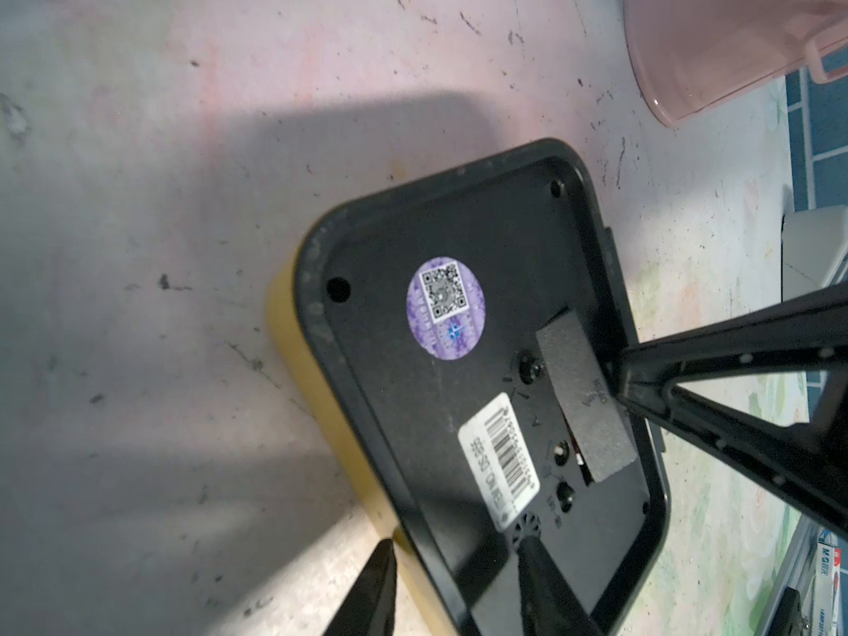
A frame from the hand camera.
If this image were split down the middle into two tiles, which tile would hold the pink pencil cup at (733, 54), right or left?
right
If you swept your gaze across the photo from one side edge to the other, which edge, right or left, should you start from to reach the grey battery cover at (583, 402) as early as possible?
right
